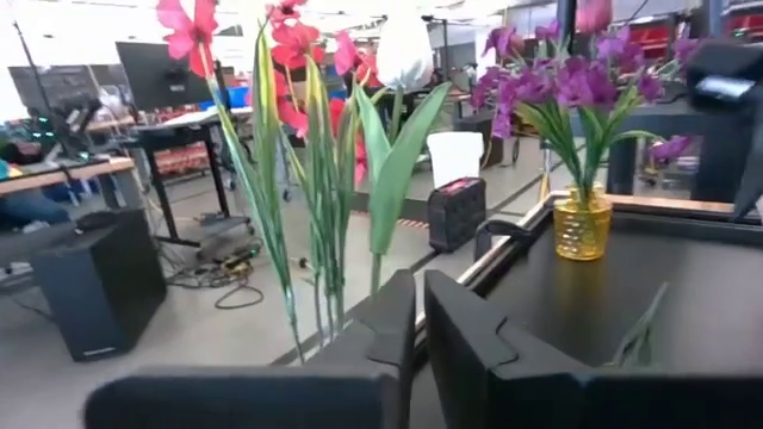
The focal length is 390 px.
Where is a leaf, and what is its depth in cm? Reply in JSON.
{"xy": [394, 180], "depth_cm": 20.5}
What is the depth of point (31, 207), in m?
2.49
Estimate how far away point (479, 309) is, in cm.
7.8
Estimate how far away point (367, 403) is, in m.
0.04
